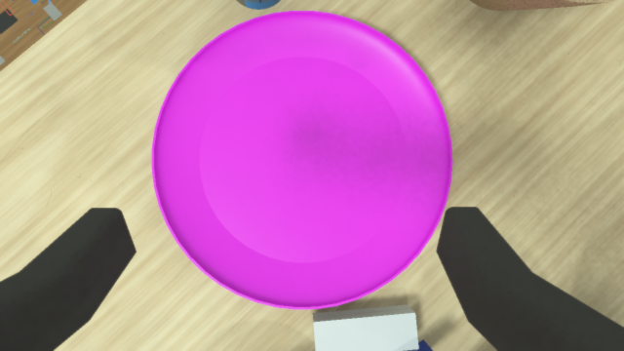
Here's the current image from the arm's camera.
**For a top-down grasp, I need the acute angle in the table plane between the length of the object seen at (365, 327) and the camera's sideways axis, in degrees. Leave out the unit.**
4

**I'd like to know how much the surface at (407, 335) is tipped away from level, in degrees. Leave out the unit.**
0

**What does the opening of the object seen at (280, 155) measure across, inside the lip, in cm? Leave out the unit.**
18.1

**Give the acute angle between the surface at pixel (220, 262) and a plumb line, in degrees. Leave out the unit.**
67

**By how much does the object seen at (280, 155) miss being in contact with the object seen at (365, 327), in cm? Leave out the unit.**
0.7

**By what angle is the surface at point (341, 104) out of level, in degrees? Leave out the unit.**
0

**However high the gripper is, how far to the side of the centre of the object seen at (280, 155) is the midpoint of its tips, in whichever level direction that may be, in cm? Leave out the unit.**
3.7

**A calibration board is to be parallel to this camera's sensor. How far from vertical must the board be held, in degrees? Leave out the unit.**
86

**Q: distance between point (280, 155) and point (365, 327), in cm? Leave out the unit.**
11.6

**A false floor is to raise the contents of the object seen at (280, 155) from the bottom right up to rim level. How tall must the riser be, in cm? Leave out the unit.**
1.1

